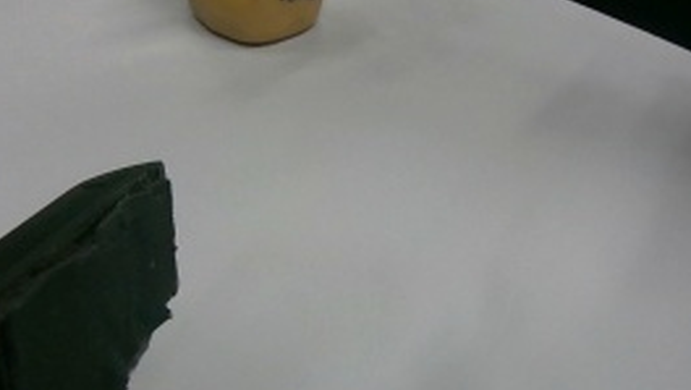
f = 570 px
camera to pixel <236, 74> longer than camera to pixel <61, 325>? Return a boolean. true
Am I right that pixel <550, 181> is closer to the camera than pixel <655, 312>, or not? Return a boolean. false
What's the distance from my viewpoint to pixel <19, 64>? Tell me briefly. The camera is separated from pixel <19, 64> by 29.2cm.
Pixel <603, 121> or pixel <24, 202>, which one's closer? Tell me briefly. Weighing pixel <24, 202> against pixel <603, 121> for camera distance, the nearer is pixel <24, 202>.
